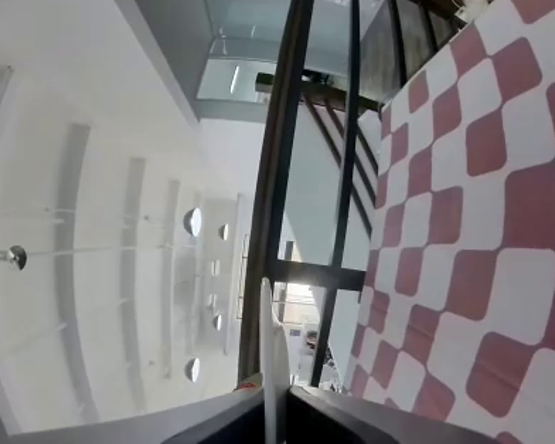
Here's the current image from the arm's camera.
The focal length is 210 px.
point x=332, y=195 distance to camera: 82.3 in
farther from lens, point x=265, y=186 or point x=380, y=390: point x=265, y=186
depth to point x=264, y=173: 22.1 in
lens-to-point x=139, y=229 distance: 153.5 in
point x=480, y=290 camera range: 7.2 in
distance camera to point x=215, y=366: 200.2 in
